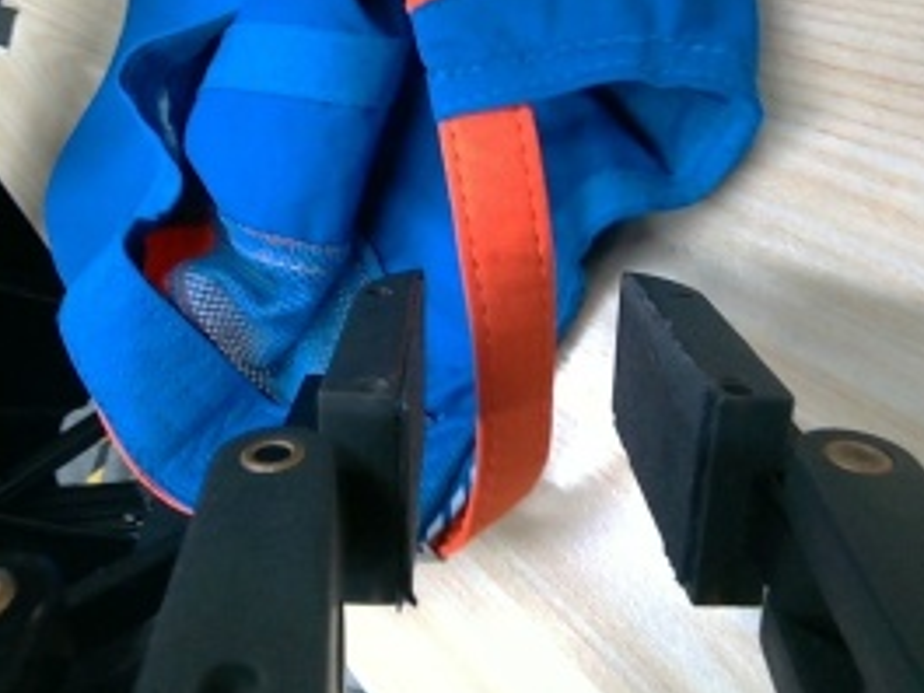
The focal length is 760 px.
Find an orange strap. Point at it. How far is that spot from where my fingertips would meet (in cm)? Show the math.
Where the fingertips would meet: at (517, 330), depth ≈ 11.2 cm
Orange strap: at (491, 145), depth ≈ 11.4 cm
Ahead = object depth − fingertip depth = 11.4 − 11.2 = 0.2 cm
Right of the fingertips ≈ -0.4 cm
Down from the fingertips ≈ -2.8 cm
Total distance = √(ahead² + right² + down²) = √(0.2² + (-0.4)² + (-2.8)²) = 2.8 cm
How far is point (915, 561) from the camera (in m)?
0.06
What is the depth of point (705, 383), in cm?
7.3
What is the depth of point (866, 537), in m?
0.06
